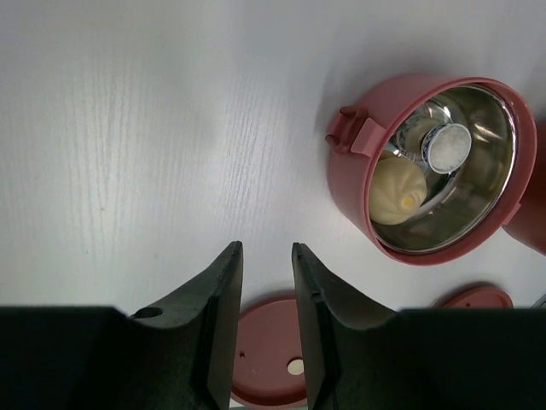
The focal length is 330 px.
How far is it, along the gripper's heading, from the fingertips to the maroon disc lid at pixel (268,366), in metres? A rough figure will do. 0.02 m
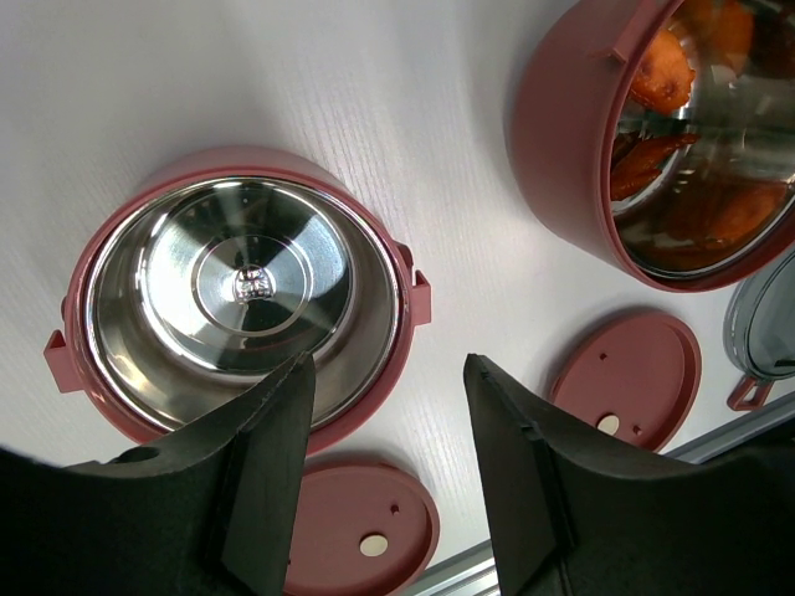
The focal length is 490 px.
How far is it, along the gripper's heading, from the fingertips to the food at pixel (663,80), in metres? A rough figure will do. 0.18 m
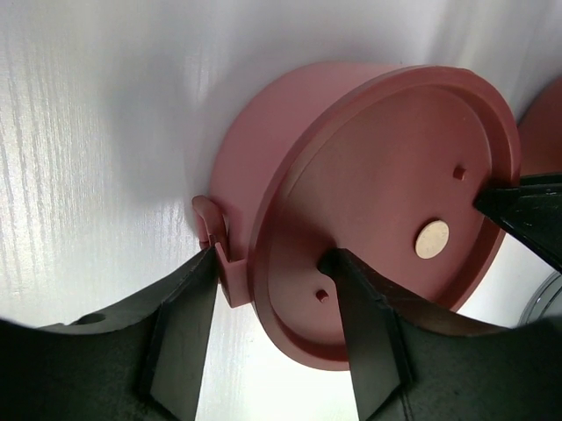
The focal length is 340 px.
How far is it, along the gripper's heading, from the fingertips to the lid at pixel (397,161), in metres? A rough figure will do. 0.03 m
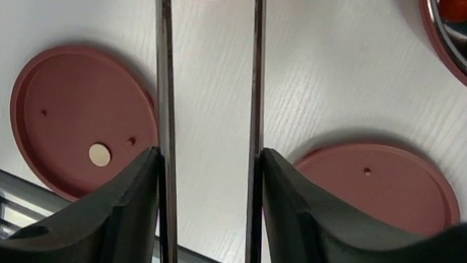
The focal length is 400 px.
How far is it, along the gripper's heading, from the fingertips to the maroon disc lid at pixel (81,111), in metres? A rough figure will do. 0.14 m
